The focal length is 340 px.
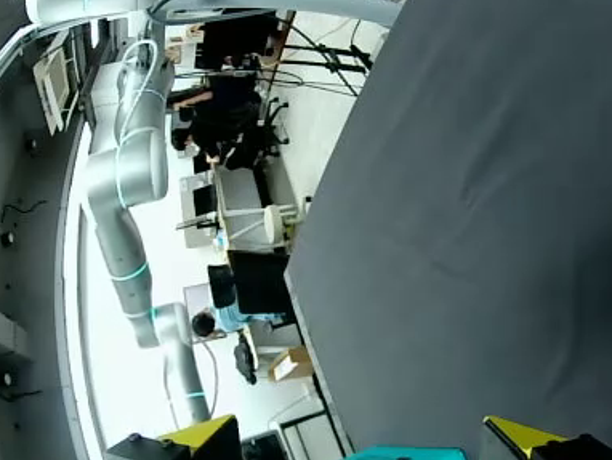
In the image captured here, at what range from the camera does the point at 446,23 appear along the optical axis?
0.400 meters

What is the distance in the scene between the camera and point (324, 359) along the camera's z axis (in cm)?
101.8

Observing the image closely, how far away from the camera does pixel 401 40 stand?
499 mm

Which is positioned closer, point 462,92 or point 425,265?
point 462,92

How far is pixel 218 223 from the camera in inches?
142.14

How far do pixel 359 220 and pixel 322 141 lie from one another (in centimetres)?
208.5

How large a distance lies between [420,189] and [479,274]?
0.549 feet

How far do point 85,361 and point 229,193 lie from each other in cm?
258.9

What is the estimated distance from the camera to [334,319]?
35.38 inches

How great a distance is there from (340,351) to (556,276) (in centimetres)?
69.1

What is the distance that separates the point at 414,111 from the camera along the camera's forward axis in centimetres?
49.8

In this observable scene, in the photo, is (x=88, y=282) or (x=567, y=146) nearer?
(x=567, y=146)

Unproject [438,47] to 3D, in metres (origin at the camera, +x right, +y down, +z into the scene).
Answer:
(0.178, -0.282, 0.425)

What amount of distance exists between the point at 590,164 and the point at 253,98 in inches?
156.30

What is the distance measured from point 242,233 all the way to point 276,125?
4.354 ft

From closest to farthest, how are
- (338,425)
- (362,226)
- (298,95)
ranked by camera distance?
(362,226), (338,425), (298,95)

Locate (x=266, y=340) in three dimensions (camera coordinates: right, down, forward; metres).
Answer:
(-0.349, 0.918, 2.745)

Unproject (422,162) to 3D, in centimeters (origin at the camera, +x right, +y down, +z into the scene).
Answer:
(17.4, -10.9, 49.6)

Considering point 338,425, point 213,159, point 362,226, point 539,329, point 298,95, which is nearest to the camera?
point 539,329

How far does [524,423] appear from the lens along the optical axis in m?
0.323

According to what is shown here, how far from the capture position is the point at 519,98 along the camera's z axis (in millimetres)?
316

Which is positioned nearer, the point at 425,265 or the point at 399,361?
the point at 425,265

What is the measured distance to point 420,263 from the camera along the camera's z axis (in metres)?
0.528
